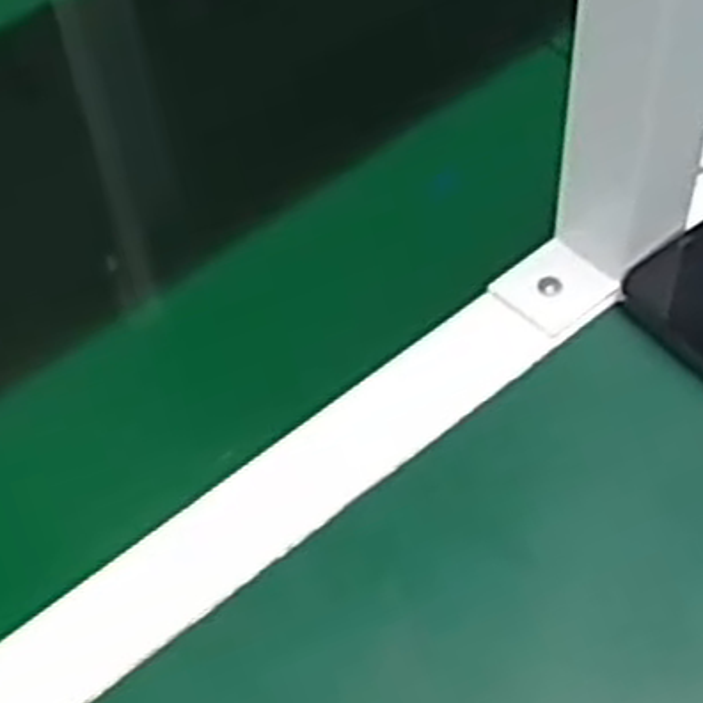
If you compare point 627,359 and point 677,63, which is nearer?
point 677,63

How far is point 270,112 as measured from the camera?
2.658 ft

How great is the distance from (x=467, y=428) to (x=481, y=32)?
0.943ft

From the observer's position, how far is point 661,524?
46.6 centimetres

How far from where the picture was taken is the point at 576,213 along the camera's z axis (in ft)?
1.740

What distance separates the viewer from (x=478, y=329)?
529 mm

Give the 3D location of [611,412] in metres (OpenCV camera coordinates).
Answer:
(0.100, 0.024, 0.499)

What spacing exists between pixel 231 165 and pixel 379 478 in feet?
1.300

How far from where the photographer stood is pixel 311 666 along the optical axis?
43.8cm

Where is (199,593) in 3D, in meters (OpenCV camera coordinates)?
(-0.055, 0.088, 0.462)

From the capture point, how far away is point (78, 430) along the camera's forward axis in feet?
1.691

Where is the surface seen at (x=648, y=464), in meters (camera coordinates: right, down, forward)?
(0.112, 0.043, 0.483)

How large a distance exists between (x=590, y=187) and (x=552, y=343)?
2.44 inches

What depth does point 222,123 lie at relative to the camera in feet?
2.720

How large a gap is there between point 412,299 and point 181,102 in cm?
34.7

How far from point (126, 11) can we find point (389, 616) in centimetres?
50.6

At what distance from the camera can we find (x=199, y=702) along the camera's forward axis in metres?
0.429

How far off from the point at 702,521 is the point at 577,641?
0.224 feet

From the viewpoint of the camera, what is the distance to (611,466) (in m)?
0.484
